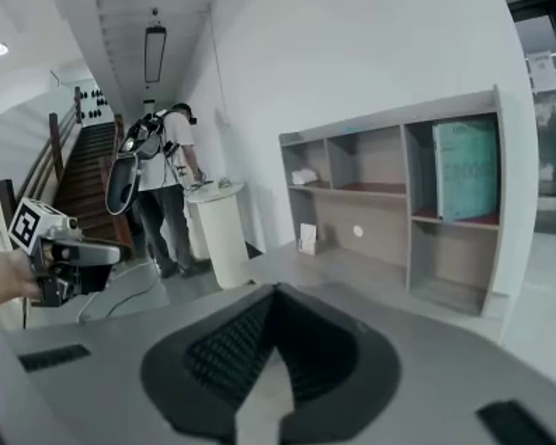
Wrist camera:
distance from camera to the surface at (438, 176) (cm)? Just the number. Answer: 46.7
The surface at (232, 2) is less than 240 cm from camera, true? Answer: Yes
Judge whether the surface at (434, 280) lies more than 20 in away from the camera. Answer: Yes
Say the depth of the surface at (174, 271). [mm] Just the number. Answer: 1988
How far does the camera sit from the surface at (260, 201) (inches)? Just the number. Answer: 67.2
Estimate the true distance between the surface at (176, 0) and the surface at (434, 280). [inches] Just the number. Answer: 108.8
